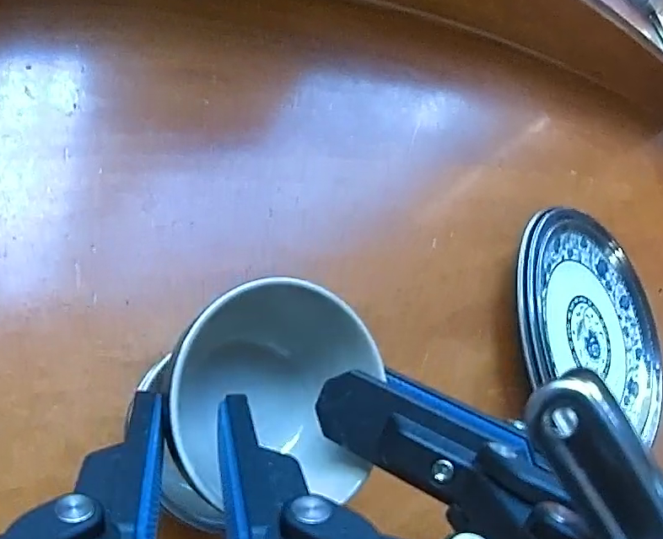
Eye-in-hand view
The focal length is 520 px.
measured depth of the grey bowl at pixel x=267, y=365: 14.1 centimeters.
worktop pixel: x=7, y=171
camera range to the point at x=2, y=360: 13.4 centimeters.
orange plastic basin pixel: No orange plastic basin in view.
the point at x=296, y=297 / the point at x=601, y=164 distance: 38.5 centimeters.
